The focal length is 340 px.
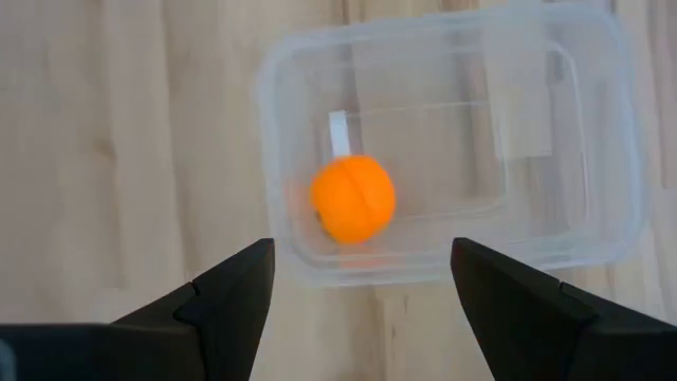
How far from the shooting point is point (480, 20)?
16.4 cm

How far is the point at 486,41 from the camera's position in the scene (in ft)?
0.80

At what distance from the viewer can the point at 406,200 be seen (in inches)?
9.68

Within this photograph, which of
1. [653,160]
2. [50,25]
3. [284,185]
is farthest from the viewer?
[50,25]

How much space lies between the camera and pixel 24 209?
0.26 meters

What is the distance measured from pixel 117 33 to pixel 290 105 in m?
0.14

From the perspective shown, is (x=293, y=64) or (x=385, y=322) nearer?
(x=293, y=64)

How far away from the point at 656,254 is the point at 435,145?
17.2 centimetres

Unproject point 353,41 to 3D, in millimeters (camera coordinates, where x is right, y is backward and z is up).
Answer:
(8, -165, 74)

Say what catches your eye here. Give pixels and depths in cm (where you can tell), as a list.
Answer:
- round orange fruit [351, 199]: 19.6 cm
- clear rectangular plastic tupperware [592, 139]

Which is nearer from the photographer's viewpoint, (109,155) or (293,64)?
(293,64)

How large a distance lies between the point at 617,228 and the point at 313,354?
0.23 meters

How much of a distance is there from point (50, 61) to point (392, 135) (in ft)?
0.88

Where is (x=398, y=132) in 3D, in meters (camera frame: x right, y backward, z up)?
(0.044, -0.247, 0.044)

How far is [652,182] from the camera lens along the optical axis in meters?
0.24

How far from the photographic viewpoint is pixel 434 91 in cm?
24.6

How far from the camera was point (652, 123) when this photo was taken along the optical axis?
0.24 meters

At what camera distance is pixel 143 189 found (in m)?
0.26
